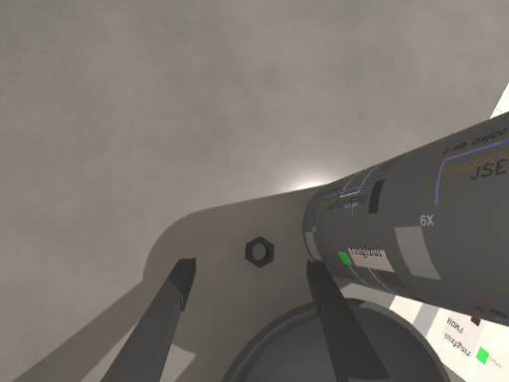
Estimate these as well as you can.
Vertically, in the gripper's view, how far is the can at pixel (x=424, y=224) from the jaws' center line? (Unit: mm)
Up 44 millimetres.
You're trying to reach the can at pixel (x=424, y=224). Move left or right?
Right.
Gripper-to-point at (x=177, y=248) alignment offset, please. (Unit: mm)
Left 35 millimetres and up 3 millimetres.
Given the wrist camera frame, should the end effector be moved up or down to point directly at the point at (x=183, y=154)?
Up.
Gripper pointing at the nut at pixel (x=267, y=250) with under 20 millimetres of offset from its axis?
Yes.
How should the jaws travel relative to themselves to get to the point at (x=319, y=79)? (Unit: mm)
Right 40 millimetres, up 78 millimetres and forward 74 millimetres.
